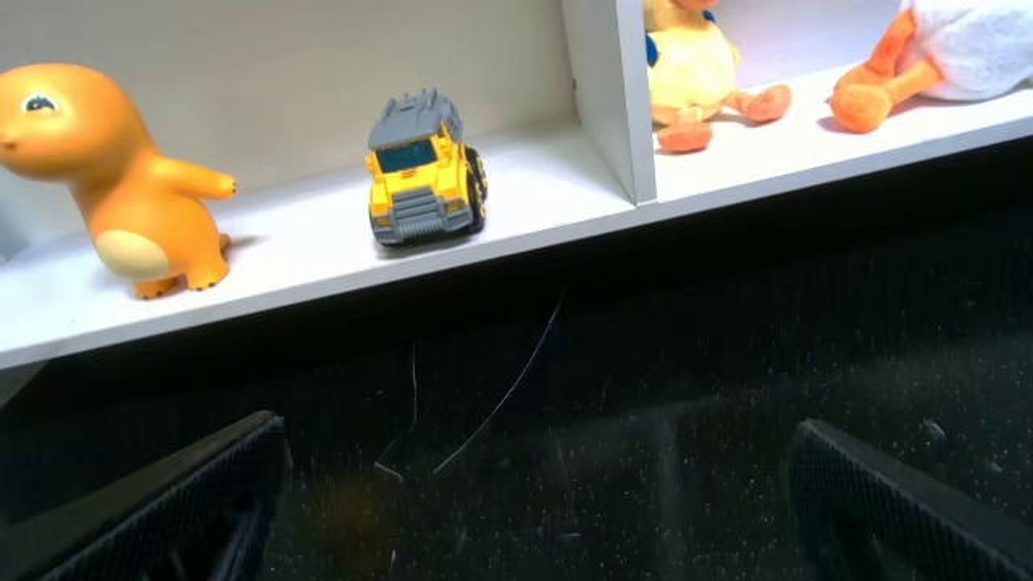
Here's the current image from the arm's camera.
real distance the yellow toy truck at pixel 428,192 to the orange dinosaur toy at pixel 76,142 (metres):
0.18
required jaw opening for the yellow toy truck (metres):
0.07
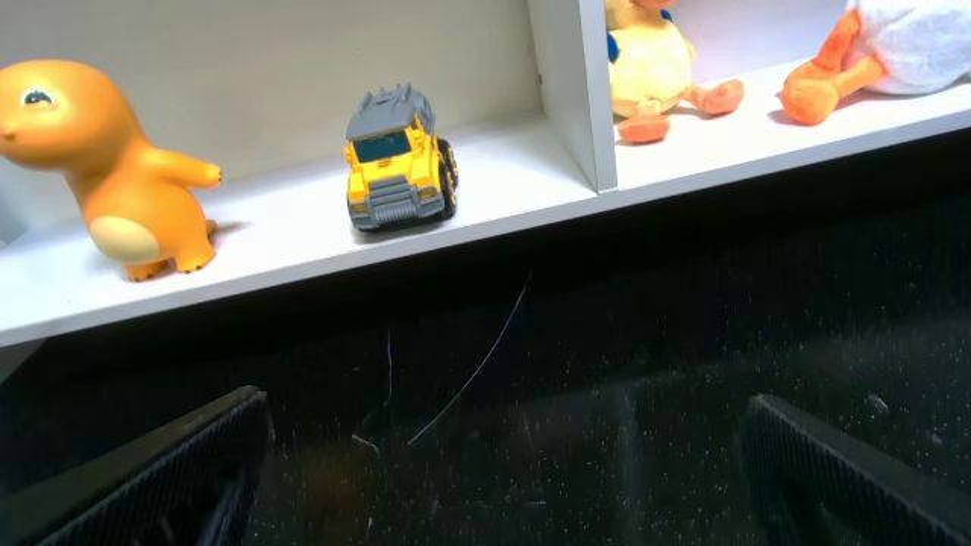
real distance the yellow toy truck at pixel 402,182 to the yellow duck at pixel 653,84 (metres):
0.19
